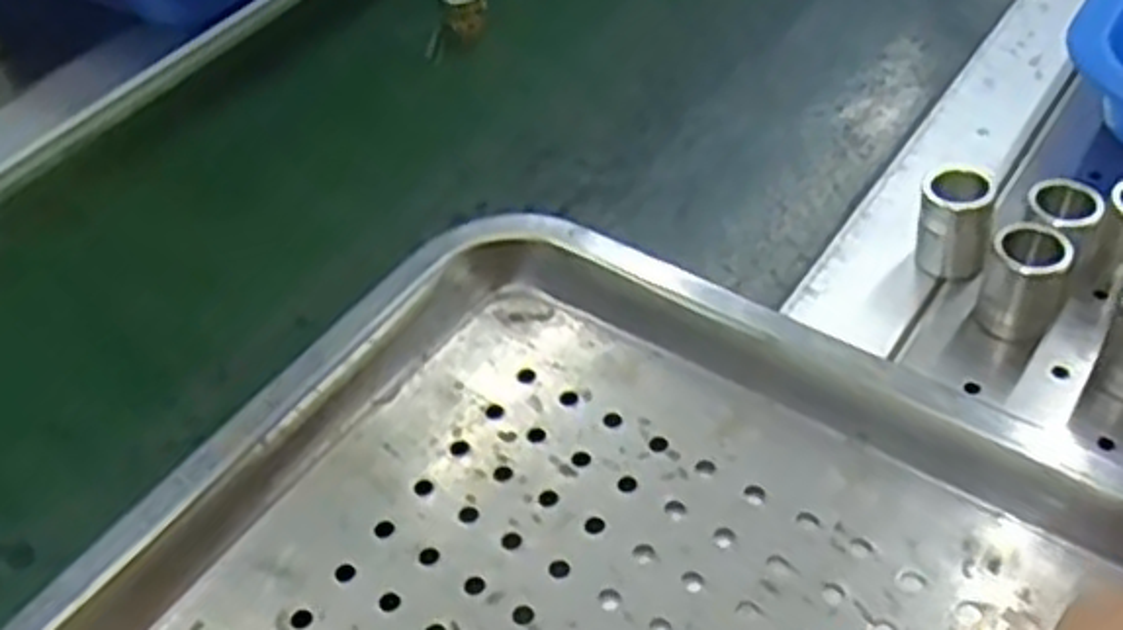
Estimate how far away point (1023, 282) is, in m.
0.348
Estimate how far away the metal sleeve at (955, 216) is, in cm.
37.7
